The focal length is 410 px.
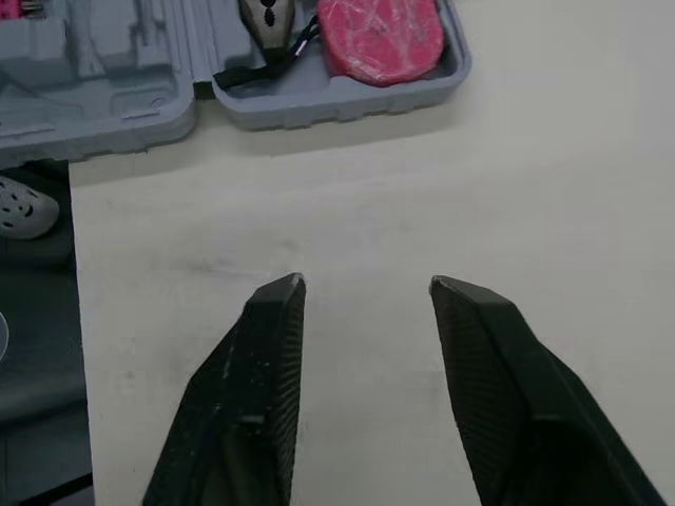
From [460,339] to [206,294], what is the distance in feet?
0.398

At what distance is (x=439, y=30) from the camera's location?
193mm

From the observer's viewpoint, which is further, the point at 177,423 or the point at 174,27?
the point at 174,27

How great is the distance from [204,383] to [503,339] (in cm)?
4.8

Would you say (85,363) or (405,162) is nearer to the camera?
(85,363)

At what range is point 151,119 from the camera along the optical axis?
0.167 m

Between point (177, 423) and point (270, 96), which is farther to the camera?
point (270, 96)

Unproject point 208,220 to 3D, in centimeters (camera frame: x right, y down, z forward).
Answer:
(-5.6, -1.5, 17.9)

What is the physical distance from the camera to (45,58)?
0.577 ft

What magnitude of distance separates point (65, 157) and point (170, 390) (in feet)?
0.350

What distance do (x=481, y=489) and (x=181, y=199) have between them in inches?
6.22

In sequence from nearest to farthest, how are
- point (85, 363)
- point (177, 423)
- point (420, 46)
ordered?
point (177, 423)
point (85, 363)
point (420, 46)

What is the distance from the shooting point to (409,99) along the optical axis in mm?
192

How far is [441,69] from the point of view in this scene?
0.198 meters

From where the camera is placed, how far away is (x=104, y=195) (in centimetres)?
17.8

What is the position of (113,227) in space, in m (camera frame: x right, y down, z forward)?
(-0.096, -0.012, 0.175)

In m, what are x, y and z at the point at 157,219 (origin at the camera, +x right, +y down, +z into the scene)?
(-0.078, -0.015, 0.178)

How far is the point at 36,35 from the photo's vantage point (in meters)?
0.178

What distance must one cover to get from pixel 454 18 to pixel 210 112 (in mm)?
125

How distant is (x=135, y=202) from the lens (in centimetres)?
17.9

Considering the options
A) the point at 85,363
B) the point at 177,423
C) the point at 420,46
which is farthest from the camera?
the point at 420,46

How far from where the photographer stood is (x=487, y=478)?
0.221ft

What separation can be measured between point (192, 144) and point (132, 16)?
63 millimetres
